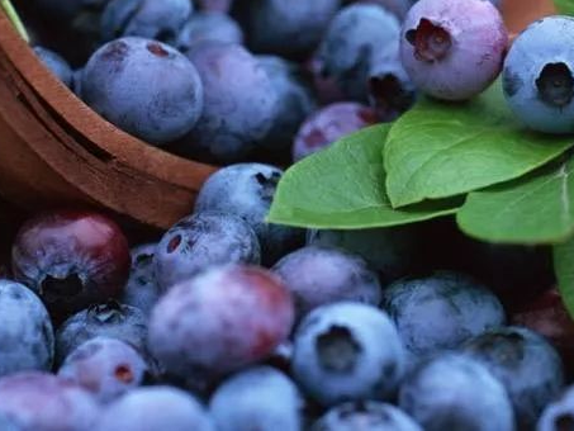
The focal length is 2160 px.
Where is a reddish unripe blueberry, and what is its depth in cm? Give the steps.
Pixel: (219, 322)
Edge pixels: (150, 350), (290, 295)
Span in pixels = sqrt((290 - 150)^2 + (350 - 295)^2) = 150 px
Physical span: about 1.6 cm
Distance = focal length * physical span / span in pixels = 2160 * 1.6 / 150 = 23.0 cm
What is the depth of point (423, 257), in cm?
27.1
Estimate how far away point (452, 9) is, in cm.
27.3
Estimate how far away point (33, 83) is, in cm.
26.4
